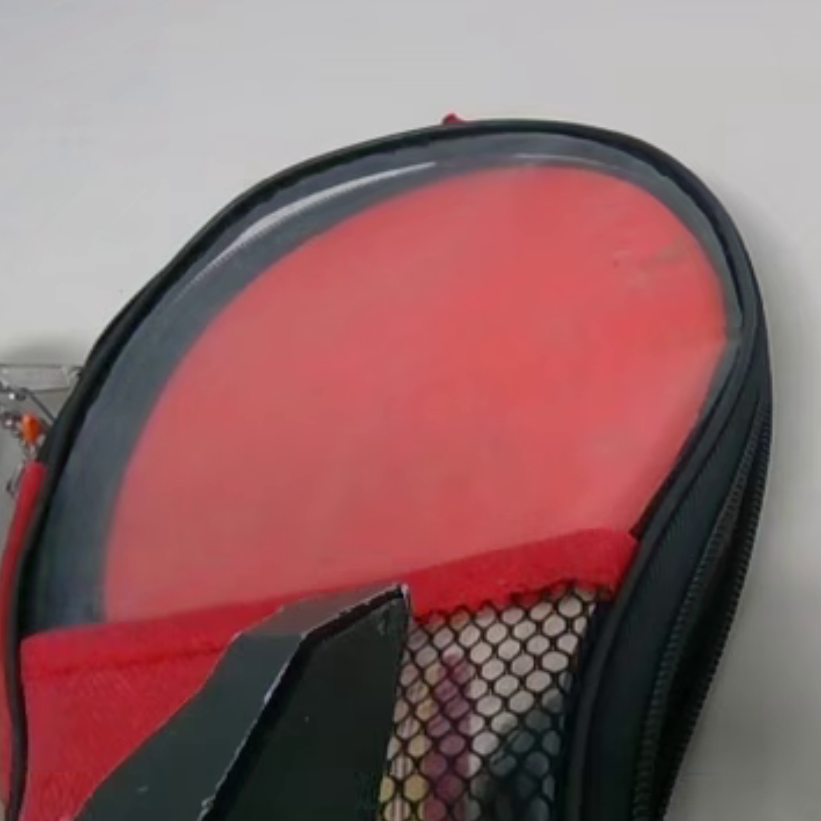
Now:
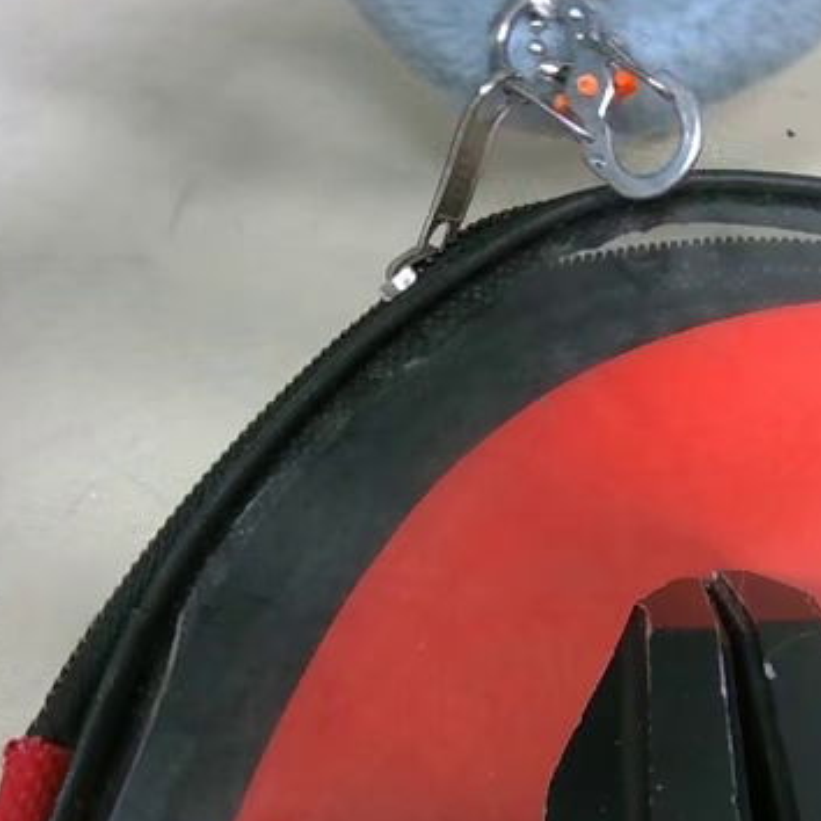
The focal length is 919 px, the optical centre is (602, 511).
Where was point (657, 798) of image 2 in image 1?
on the gripper
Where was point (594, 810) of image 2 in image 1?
on the gripper
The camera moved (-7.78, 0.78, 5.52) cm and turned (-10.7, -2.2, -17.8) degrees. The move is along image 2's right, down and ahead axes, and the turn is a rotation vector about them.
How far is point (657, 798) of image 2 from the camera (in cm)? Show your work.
Match in image 1: it moves with the camera, so can't triangulate
Depth ≈ 6.4 cm
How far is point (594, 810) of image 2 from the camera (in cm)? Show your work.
Match in image 1: it moves with the camera, so can't triangulate
Depth ≈ 6.5 cm
